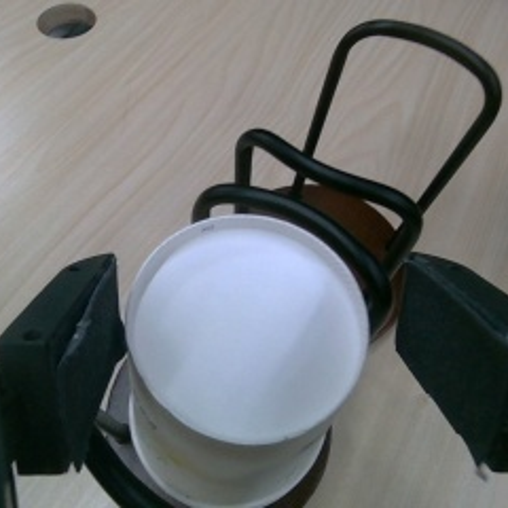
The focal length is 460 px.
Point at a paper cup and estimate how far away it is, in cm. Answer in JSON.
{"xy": [248, 318], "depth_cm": 9.1}
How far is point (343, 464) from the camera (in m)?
0.22
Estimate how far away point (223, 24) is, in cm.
38.8
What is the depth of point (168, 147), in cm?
31.7
